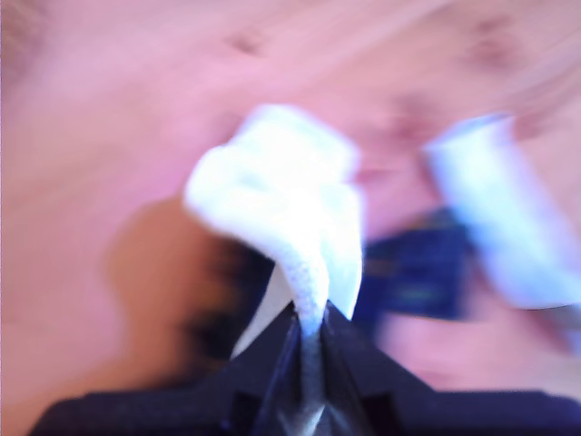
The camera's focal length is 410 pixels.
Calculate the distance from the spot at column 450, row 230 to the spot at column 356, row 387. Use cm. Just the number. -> 23.8
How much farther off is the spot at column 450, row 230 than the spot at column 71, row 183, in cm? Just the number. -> 6.6
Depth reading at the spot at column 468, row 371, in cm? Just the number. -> 27.3
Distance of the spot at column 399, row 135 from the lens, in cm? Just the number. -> 30.0
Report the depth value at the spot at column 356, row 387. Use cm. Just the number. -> 7.9
